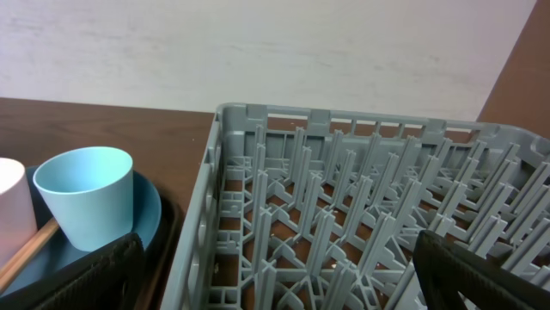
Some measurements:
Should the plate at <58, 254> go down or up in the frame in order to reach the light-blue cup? Up
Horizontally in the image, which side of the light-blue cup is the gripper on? Right
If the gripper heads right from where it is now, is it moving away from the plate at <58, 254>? Yes
